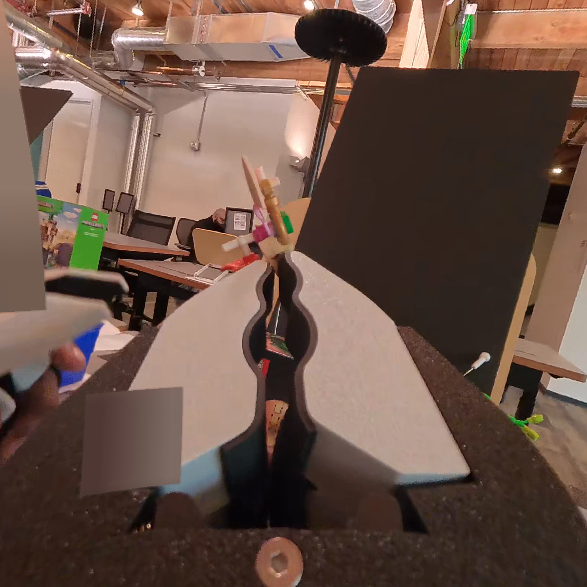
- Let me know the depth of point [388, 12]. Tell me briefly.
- It's about 2.802 metres away.
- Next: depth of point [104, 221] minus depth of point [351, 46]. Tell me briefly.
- Roughly -0.699 metres.
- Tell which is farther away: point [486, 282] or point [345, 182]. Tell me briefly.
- Point [345, 182] sits farther back.
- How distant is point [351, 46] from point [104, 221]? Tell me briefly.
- ~1.352 metres
